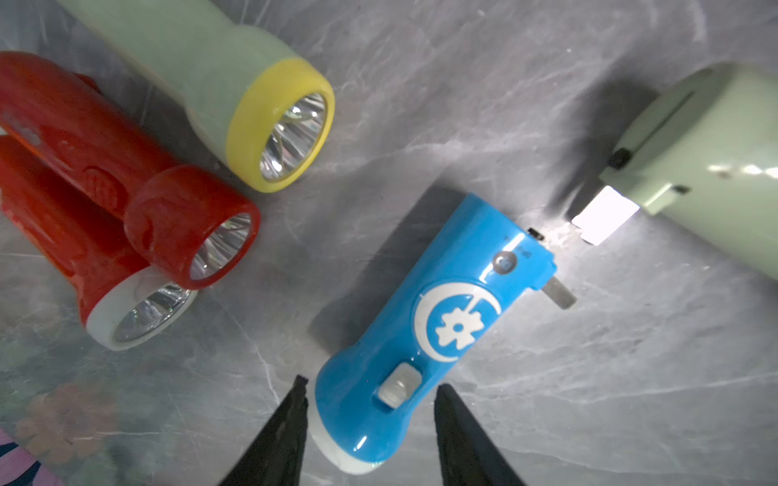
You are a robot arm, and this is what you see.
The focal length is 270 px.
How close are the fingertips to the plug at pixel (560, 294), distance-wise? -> Around 88 millimetres
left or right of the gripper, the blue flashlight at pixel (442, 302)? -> Right
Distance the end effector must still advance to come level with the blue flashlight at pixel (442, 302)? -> Around 15 millimetres
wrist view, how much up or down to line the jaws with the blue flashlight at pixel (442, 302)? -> 27 millimetres up
